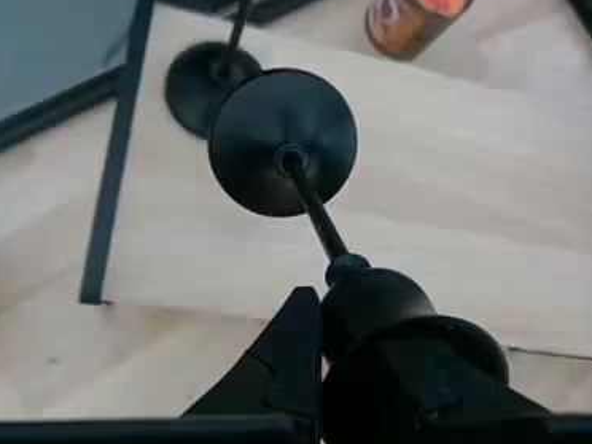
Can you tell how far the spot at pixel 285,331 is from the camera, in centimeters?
around 8.2cm
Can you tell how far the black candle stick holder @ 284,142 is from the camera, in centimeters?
around 21.2cm
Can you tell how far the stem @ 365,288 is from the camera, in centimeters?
around 10.0cm
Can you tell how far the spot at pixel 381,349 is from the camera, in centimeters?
around 7.6cm
